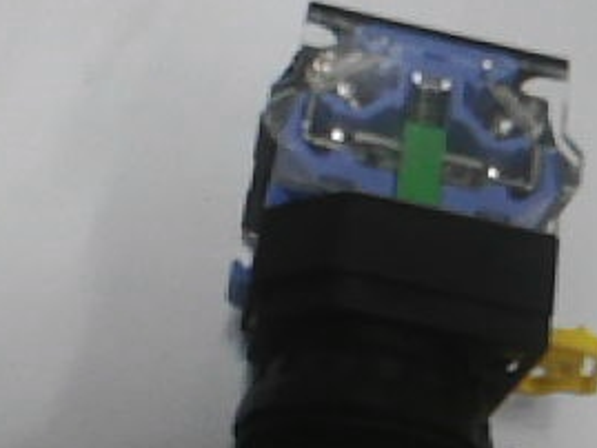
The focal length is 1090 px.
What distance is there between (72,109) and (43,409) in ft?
0.14

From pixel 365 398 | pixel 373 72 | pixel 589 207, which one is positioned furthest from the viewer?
pixel 589 207

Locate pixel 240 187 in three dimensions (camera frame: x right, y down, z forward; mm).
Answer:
(-8, -5, 147)

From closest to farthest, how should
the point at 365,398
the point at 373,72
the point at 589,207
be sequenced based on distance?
the point at 365,398, the point at 373,72, the point at 589,207

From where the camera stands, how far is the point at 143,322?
0.14 meters

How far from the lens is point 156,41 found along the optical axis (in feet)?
0.53

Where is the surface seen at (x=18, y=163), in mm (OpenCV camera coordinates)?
(-37, -8, 147)

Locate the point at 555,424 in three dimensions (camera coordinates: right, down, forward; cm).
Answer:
(3.3, 2.5, 13.7)

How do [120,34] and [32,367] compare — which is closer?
[32,367]

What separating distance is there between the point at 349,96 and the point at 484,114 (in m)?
0.02

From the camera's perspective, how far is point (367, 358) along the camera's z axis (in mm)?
116

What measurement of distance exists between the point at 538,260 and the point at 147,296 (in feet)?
0.17

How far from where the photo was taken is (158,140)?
5.95 inches

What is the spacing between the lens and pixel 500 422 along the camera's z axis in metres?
0.14

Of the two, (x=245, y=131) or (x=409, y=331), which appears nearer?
(x=409, y=331)

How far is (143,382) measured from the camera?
134 millimetres

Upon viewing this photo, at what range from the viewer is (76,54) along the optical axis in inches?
6.21

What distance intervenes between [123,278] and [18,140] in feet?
0.08

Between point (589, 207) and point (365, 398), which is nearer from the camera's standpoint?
point (365, 398)

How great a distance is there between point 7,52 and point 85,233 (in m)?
0.03

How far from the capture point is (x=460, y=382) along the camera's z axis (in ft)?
0.38

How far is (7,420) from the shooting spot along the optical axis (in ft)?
0.43
